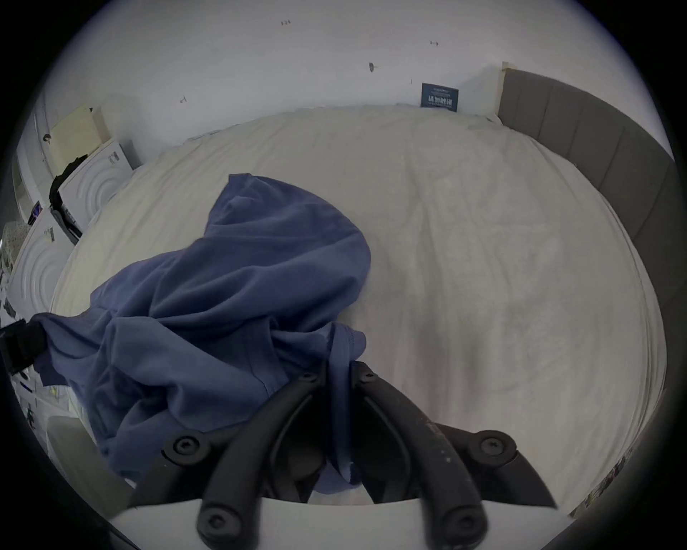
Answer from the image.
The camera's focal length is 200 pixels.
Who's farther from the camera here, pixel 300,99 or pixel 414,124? pixel 300,99
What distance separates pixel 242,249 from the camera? 157 mm
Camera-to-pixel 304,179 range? 241 mm
